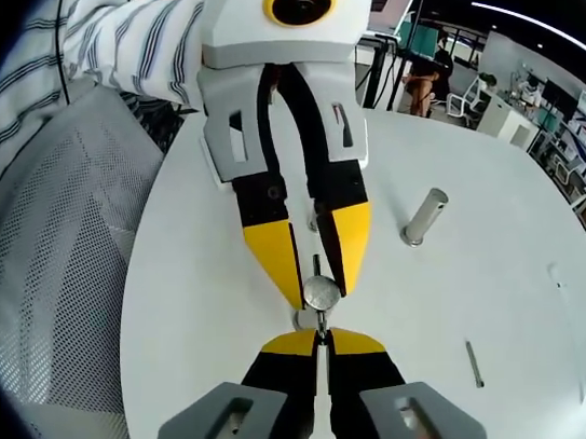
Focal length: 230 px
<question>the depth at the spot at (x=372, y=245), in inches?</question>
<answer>I'd say 8.3 in.</answer>
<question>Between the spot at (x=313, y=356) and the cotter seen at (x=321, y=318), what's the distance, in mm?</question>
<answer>approx 37 mm</answer>
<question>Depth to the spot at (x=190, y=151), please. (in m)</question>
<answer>About 0.302 m.</answer>
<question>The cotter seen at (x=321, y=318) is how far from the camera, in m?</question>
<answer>Around 0.113 m.</answer>
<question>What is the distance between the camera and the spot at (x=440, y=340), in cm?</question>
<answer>Maybe 14.7 cm.</answer>
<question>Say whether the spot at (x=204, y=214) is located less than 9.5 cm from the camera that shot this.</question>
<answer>No</answer>
